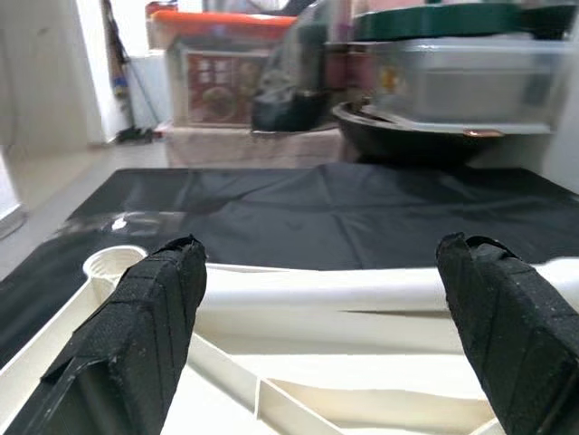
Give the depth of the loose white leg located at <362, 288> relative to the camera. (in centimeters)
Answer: 26.8cm.
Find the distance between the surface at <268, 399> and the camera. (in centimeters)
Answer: 22.7cm.
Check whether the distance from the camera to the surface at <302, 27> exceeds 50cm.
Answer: Yes.
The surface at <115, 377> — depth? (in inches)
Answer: 2.3in.
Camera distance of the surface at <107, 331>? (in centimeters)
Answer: 6.4cm.
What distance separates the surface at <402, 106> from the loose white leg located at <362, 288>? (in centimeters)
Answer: 55.7cm.
